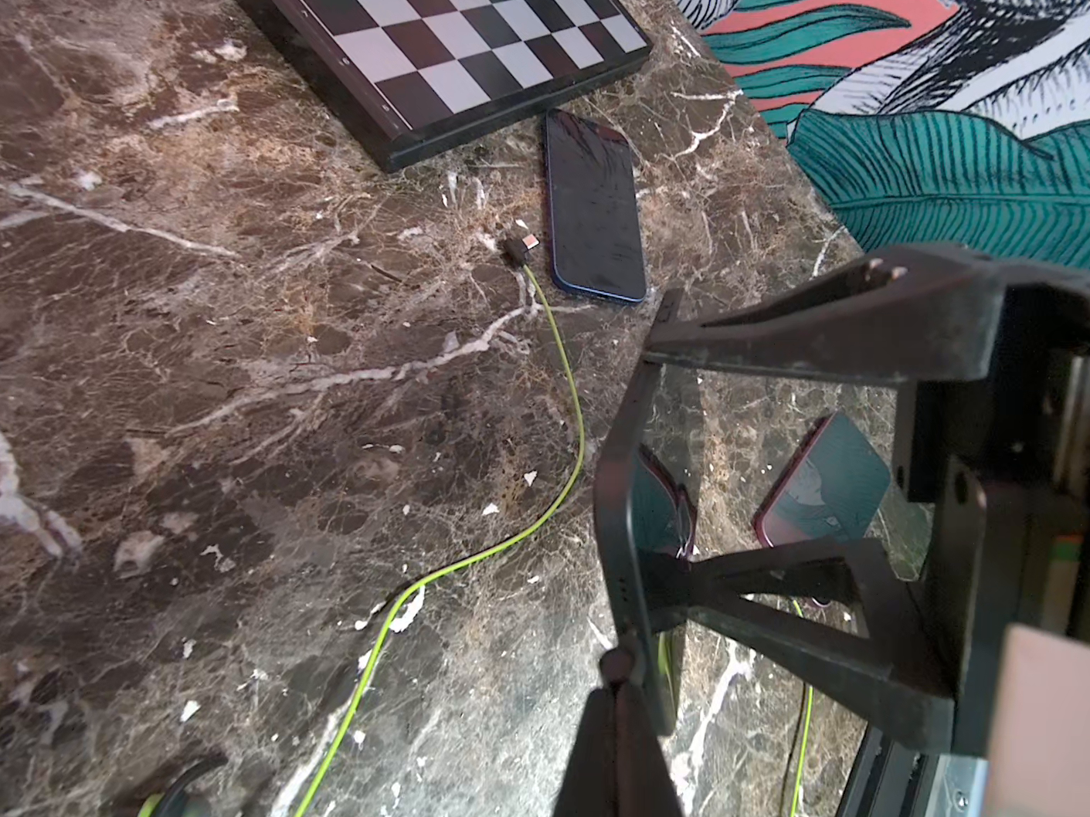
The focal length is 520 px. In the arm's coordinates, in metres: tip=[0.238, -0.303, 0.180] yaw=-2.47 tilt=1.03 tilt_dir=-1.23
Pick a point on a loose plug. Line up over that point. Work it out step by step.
Loose plug: at (521, 245)
Going straight down, the gripper lands at: (435, 710)
Error right in the picture ≈ 0.014 m
Error up in the picture ≈ 0.246 m
Picture right, in the arm's axes = (cos(yaw), sin(yaw)) = (cos(-2.47), sin(-2.47)) = (-0.783, -0.622)
Picture up, in the arm's axes = (-sin(yaw), cos(yaw)) = (0.622, -0.783)
Move = error right × picture right + error up × picture up = 0.014 × (-0.783, -0.622) + 0.246 × (0.622, -0.783) = (0.142, -0.201) m
Goal = tip + move = (0.238, -0.303) + (0.142, -0.201) = (0.380, -0.504) m
Distance to move = √(0.142² + (-0.201)²) = 0.246 m
Lined up to begin with (within 0.02 m)? 0.246 ≥ 0.02, so no
